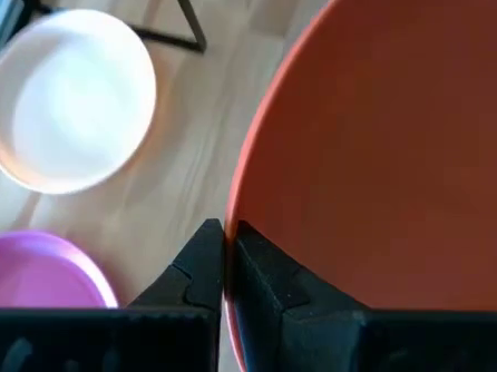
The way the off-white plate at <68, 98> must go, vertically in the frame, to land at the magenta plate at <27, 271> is down.
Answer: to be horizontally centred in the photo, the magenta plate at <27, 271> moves right.
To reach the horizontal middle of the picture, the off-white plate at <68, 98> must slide right.
